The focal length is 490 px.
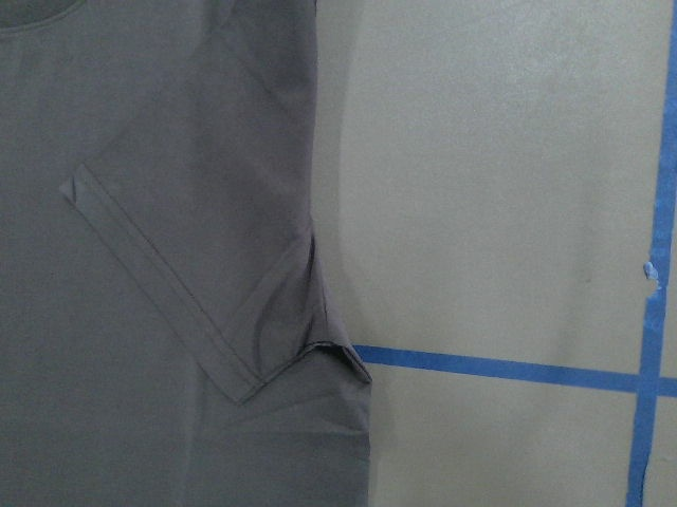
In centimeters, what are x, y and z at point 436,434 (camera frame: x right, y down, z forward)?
(5.3, 10.1, 27.0)

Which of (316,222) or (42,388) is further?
(42,388)

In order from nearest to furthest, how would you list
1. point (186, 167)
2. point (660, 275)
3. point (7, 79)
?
1. point (660, 275)
2. point (186, 167)
3. point (7, 79)

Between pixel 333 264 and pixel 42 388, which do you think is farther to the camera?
pixel 42 388

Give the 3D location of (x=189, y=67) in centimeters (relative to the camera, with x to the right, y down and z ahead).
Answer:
(-9.0, -11.1, 29.3)

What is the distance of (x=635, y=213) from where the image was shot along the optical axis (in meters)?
0.253

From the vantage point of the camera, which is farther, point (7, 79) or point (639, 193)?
point (7, 79)

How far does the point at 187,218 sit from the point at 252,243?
0.043 m

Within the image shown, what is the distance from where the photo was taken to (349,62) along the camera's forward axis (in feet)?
0.914

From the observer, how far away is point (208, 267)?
0.952 ft

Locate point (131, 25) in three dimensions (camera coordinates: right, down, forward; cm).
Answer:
(-12.8, -13.9, 30.0)

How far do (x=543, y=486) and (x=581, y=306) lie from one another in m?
0.098

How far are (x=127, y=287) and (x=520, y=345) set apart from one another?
23.2cm

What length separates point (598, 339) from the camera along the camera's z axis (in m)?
0.257

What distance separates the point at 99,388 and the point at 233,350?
0.299ft

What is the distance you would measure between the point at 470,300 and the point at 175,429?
0.190 meters

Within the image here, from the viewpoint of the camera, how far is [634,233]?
9.98 inches

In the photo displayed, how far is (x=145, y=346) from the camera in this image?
297 millimetres

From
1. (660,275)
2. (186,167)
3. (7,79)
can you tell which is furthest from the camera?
(7,79)

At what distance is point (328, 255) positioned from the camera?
0.922 ft

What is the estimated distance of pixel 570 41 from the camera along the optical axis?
0.849 feet

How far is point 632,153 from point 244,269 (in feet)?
0.719

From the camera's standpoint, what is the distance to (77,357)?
30.5 centimetres
